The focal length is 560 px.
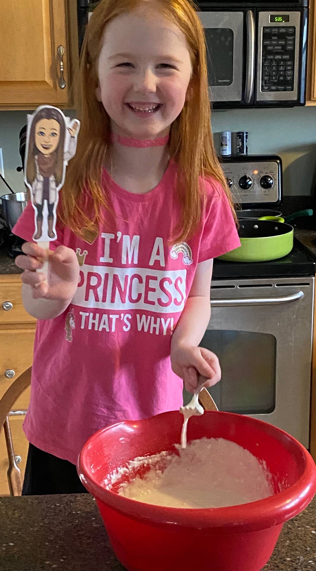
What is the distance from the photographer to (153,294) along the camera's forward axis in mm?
994

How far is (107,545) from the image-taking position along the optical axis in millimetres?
652

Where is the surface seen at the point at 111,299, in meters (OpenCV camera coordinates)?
(-0.08, 0.02, 0.99)

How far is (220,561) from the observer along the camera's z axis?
0.57m

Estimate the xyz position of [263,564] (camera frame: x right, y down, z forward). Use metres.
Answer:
(0.11, 0.29, 0.60)

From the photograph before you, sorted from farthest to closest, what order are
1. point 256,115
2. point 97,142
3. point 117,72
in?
point 256,115 → point 97,142 → point 117,72

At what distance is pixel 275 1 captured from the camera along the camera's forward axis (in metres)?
2.03

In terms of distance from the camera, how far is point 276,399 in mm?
2055

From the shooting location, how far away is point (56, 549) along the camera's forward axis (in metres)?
0.64

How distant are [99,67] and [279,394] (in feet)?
4.82

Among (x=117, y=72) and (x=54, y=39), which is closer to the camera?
(x=117, y=72)

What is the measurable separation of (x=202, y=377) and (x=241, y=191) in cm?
166

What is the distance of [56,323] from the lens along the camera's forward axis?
103cm

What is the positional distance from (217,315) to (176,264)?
99 centimetres

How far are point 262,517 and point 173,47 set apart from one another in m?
0.66

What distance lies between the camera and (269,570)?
614 millimetres

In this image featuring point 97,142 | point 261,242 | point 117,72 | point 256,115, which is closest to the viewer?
point 117,72

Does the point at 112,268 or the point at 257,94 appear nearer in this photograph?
the point at 112,268

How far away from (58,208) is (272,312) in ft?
3.86

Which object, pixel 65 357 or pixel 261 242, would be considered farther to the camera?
pixel 261 242

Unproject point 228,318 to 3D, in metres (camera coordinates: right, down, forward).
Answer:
(0.25, 0.11, 1.98)

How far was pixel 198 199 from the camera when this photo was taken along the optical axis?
3.34 feet

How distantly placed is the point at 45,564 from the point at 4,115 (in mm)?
2193
